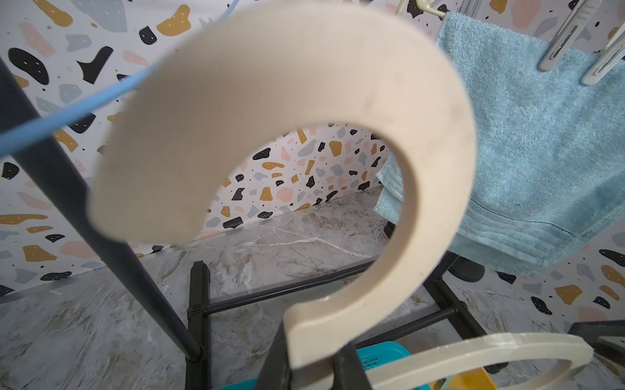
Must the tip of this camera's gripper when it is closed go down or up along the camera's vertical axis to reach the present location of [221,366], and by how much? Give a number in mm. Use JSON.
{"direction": "down", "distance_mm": 240}

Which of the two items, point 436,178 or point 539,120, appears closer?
point 436,178

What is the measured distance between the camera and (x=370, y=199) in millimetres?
806

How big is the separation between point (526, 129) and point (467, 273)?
0.44 metres

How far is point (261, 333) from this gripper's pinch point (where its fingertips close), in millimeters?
432

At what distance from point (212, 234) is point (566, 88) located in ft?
2.32

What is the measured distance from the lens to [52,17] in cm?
27.7

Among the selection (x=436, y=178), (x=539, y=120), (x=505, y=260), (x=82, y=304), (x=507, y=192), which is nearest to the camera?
(x=436, y=178)

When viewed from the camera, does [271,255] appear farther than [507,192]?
Yes

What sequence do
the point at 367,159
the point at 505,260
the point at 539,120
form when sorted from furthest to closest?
the point at 367,159
the point at 505,260
the point at 539,120

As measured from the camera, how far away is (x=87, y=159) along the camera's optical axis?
1.220 feet

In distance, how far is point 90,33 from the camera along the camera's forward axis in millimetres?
300

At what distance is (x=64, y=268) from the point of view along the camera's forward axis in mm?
484

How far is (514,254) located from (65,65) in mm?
690

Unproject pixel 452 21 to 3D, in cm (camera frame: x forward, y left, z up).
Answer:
(27.5, -18.1, 21.5)

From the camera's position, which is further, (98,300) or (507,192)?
(98,300)

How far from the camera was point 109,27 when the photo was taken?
12.08 inches

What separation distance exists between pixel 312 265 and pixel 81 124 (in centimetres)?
52.1

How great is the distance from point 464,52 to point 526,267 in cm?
30.3

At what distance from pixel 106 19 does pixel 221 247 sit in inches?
18.29

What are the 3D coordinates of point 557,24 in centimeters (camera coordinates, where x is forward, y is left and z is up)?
(46.1, -52.4, 35.4)

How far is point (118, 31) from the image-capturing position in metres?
0.31

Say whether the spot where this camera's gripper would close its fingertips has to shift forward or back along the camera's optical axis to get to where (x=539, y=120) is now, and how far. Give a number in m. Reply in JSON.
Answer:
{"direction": "forward", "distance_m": 0.166}

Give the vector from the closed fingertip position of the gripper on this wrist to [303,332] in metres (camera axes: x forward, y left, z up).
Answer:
(-0.029, 0.002, 0.014)

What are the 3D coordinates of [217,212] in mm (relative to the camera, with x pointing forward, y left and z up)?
(592, 246, -25)

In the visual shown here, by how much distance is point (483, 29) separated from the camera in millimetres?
264

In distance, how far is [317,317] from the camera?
0.218ft
